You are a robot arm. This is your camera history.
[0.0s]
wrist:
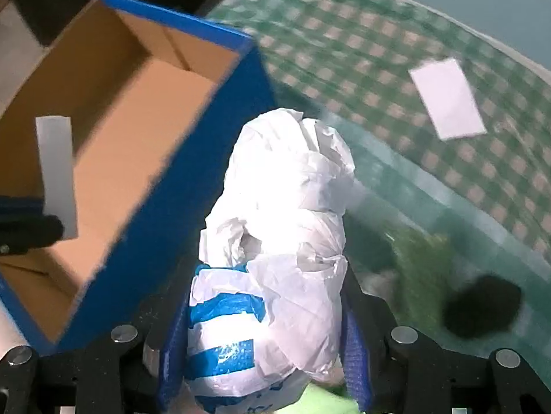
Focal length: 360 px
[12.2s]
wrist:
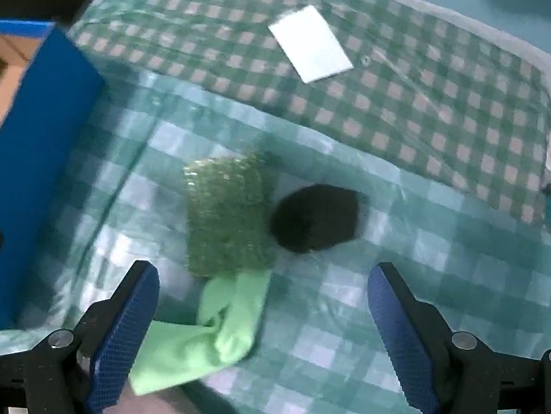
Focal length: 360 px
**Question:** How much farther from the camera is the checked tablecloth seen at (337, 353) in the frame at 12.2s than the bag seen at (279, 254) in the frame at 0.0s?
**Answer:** 18.0 centimetres

